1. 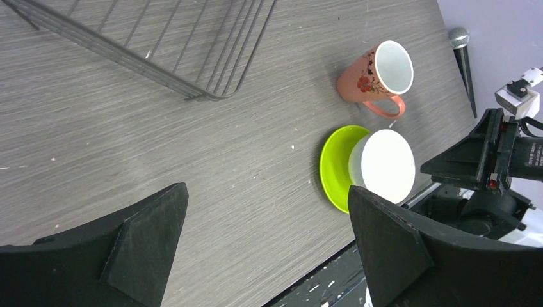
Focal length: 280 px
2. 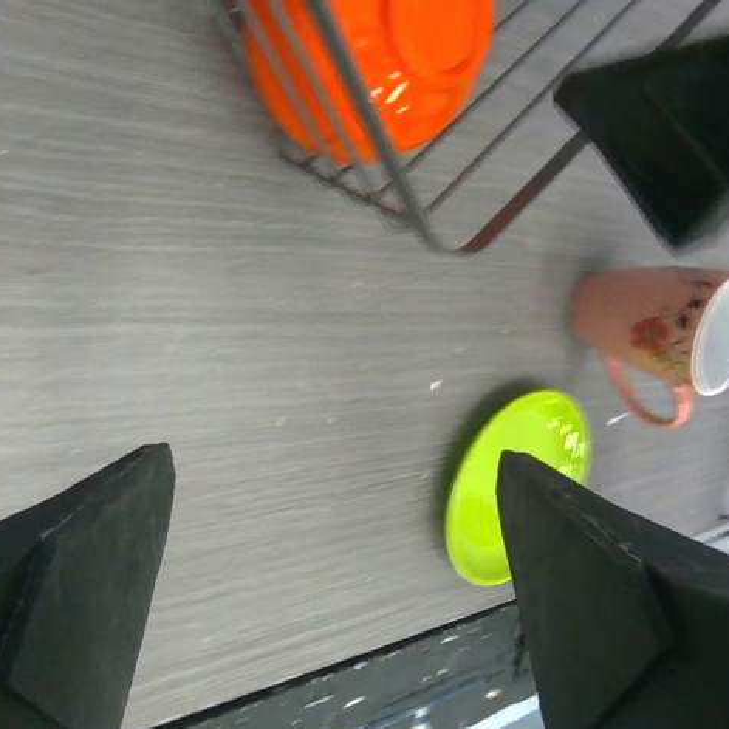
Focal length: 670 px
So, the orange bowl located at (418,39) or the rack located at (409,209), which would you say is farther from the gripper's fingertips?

The orange bowl.

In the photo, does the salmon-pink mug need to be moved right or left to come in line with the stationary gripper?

Left.

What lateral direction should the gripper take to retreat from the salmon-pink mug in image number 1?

Left.

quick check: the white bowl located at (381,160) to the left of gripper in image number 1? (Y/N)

N.

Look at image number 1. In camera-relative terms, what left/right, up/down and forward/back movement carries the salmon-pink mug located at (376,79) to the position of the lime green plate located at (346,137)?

Left by 2.3 cm, down by 7.8 cm and forward by 7.7 cm.

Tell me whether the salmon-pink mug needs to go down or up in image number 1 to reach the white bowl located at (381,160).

Down.

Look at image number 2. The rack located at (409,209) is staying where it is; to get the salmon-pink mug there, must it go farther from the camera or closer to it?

Closer.

